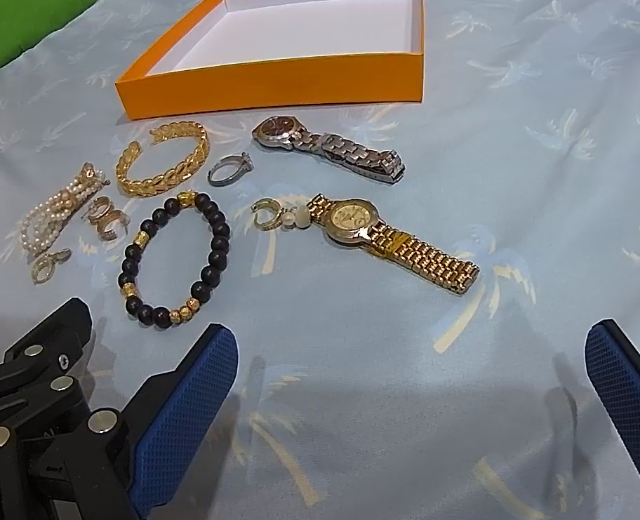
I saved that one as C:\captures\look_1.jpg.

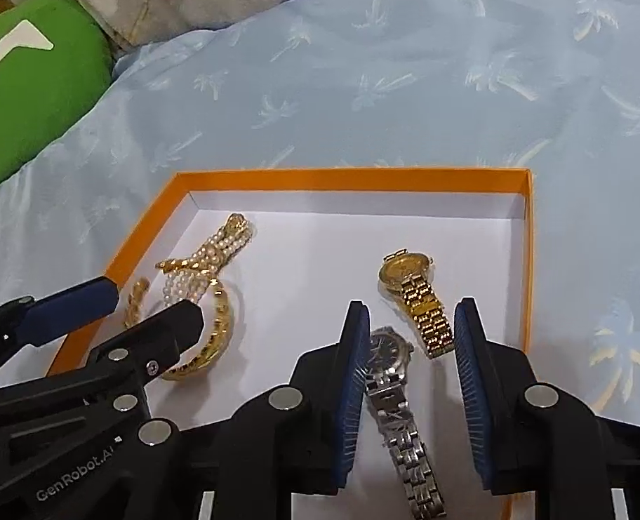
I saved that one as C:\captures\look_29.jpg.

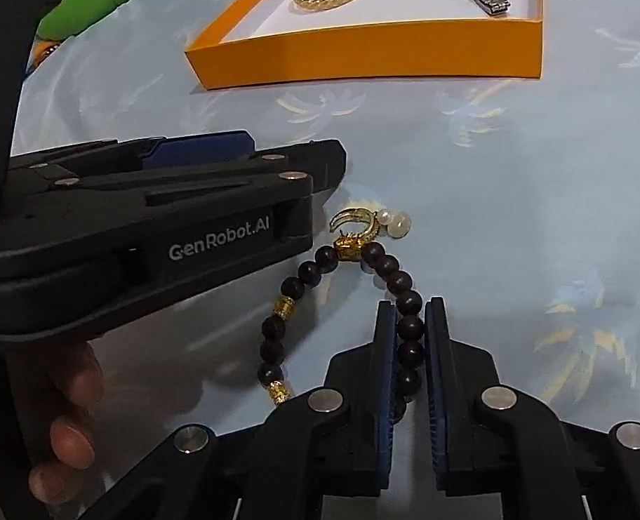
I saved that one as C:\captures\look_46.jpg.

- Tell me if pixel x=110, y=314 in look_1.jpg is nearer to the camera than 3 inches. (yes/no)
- no
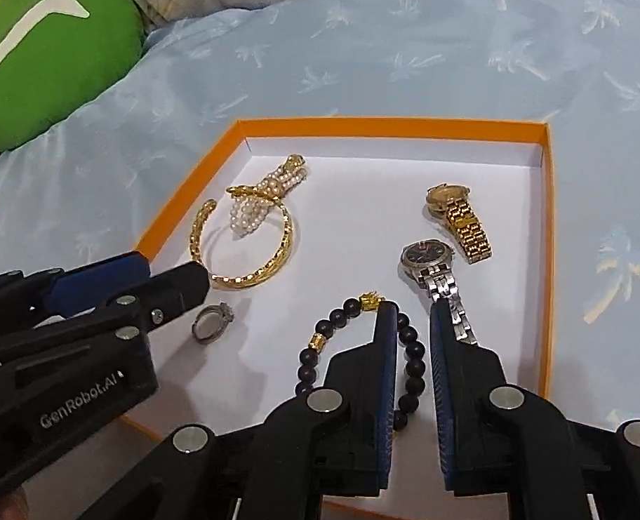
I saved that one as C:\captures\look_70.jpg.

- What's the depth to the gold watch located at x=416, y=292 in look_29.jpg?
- 6.8 inches
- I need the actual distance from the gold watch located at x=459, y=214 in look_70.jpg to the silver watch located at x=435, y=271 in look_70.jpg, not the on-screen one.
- 1.4 inches
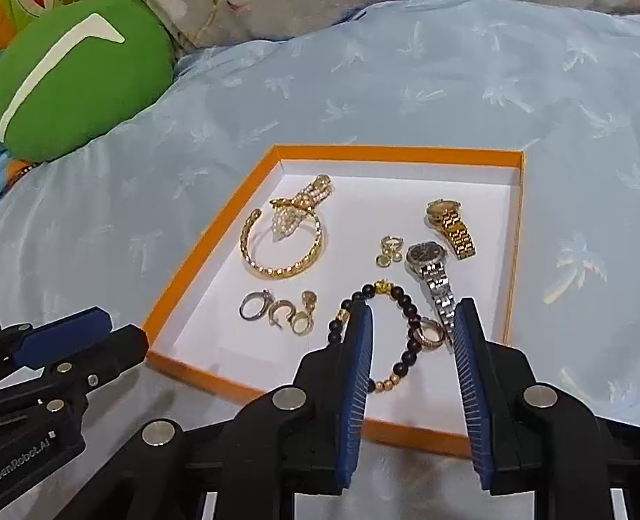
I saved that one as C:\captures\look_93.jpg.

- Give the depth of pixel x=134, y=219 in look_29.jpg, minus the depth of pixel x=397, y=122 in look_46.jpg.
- 4.6 inches
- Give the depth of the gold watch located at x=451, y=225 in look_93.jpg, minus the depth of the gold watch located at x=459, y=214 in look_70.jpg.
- 2.6 inches
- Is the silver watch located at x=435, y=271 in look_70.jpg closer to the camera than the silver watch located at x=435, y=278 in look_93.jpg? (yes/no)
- yes
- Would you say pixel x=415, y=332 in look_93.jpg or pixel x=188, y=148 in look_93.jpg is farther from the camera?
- pixel x=188, y=148 in look_93.jpg
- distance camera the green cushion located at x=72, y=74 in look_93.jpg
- 22.3 inches
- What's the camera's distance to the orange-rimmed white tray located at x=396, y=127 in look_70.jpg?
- 9.8 inches
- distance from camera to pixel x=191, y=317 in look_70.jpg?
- 9.0 inches
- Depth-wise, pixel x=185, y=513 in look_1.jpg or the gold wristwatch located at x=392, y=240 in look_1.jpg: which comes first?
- pixel x=185, y=513 in look_1.jpg
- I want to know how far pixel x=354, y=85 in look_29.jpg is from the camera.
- 12.4 inches
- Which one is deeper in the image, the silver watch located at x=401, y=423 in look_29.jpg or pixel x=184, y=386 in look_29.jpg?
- pixel x=184, y=386 in look_29.jpg
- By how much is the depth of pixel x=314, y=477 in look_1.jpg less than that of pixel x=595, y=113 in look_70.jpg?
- 4.5 inches
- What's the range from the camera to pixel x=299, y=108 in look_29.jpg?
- 12.6 inches
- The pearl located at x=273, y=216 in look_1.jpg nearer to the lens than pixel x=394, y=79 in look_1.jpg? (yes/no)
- yes
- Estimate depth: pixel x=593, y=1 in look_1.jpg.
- 11.7 inches
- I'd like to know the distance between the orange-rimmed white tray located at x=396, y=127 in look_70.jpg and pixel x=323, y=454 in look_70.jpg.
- 8.4 inches
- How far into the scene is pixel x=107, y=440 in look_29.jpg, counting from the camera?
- 3.6 inches
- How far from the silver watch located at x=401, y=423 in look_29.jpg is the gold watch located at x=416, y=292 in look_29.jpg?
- 2.2 inches
